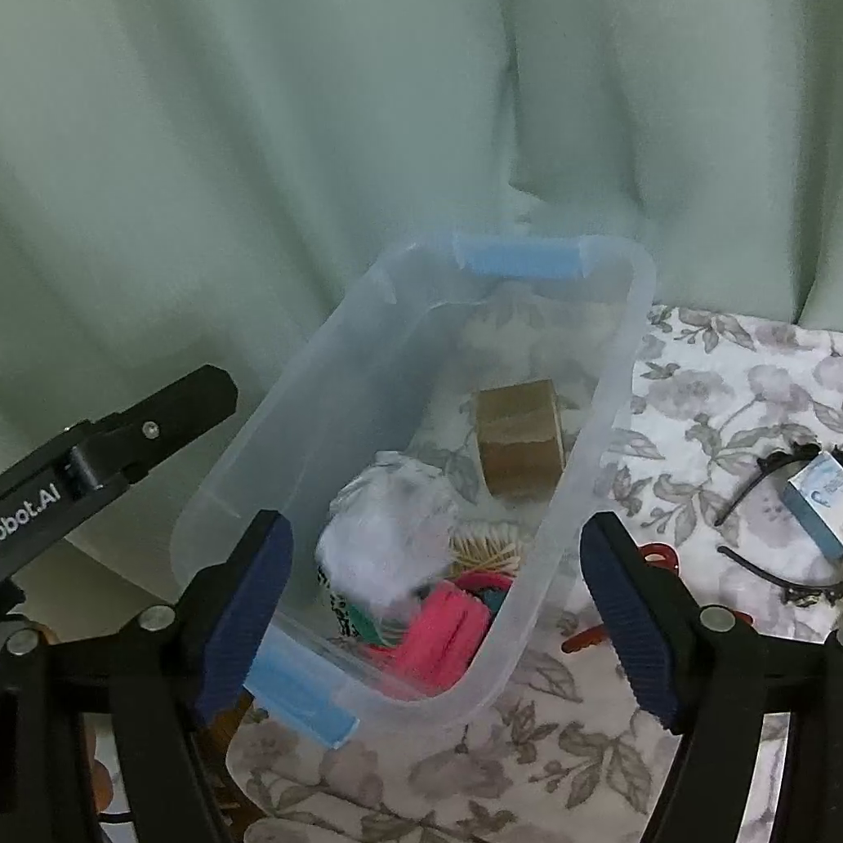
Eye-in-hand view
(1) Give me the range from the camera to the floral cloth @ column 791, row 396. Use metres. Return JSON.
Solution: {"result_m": 0.346}
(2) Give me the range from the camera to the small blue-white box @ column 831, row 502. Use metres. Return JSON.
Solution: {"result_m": 0.255}
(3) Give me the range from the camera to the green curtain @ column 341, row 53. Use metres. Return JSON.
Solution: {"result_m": 0.307}
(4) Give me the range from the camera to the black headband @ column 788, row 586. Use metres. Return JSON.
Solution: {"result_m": 0.251}
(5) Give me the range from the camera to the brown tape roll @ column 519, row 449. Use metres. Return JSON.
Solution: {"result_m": 0.333}
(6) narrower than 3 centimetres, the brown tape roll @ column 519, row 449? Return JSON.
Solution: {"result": false}
